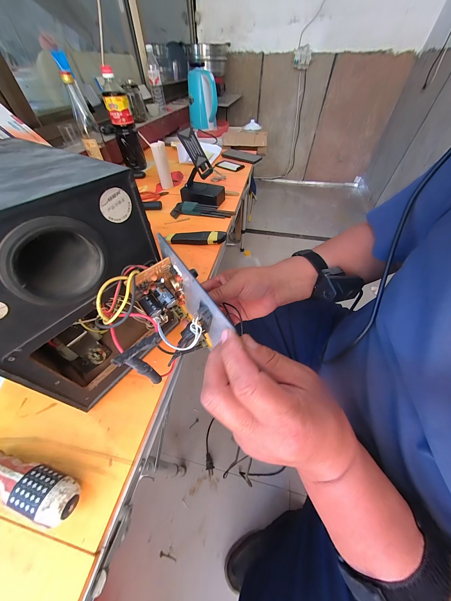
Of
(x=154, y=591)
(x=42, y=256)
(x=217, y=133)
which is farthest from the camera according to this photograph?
(x=217, y=133)

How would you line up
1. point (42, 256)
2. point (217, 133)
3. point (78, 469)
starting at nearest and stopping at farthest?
1. point (42, 256)
2. point (78, 469)
3. point (217, 133)

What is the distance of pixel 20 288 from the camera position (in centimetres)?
13.7

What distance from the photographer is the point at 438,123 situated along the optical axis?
2.814 ft

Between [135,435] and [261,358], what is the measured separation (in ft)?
0.623

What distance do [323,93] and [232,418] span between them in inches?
90.90

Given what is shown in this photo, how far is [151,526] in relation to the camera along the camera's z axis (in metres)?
0.536

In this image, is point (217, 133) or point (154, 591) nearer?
point (154, 591)

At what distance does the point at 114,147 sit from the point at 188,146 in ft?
1.479

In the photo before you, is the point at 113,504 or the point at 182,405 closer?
the point at 113,504

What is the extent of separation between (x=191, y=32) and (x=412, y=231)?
96.03 inches

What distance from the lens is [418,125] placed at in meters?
1.345

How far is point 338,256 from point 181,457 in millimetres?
731

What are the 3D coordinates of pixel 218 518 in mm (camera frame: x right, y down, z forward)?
(-18, 600, 545)

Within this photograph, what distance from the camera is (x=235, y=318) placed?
0.320m

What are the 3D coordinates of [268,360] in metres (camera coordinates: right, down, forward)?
(0.035, 0.048, 0.161)

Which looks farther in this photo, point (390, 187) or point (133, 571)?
point (390, 187)

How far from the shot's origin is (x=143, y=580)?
48.1 cm

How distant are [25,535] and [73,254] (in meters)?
0.258

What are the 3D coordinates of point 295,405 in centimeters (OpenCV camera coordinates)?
(4.6, 6.9, 13.0)

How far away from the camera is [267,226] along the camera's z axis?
146.0 cm

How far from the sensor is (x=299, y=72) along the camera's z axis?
1.293 m

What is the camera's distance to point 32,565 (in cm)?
16.8
